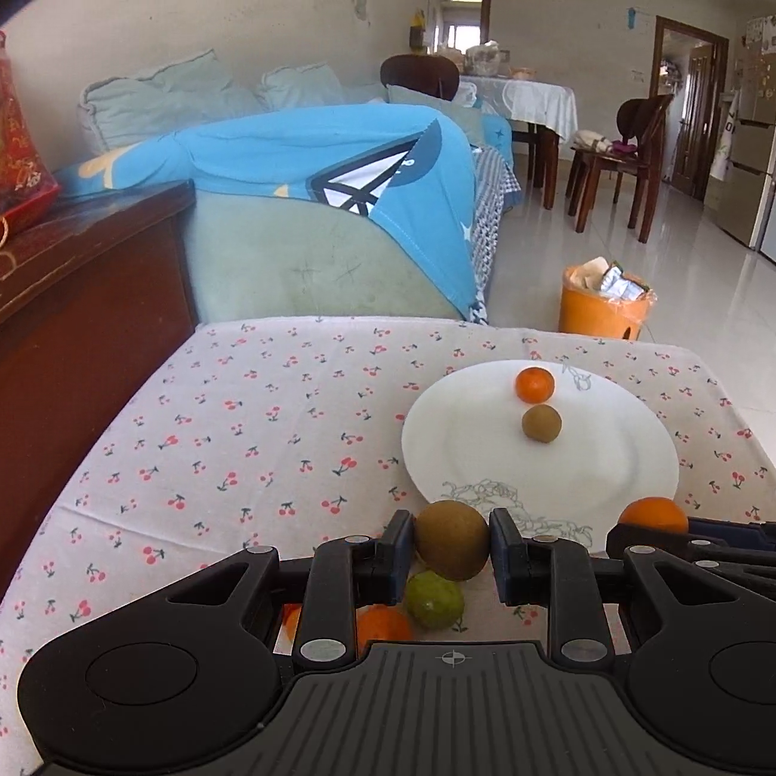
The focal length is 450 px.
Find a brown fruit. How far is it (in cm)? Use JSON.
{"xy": [452, 535], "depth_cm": 13.7}
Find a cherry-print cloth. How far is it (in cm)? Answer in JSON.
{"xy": [267, 432], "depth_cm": 32.4}
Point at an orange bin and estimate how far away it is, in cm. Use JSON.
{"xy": [588, 313], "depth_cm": 81.3}
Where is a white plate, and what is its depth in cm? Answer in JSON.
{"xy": [465, 448], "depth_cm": 32.0}
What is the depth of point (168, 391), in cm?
35.1
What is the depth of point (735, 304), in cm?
157.5
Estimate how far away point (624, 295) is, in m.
0.78
